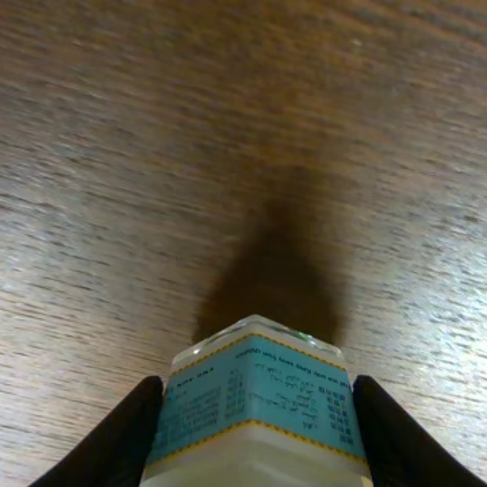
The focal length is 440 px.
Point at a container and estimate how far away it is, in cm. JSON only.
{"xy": [257, 426], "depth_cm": 7.1}
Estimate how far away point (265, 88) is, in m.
0.073
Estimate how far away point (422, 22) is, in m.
0.066
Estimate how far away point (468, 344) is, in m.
0.101
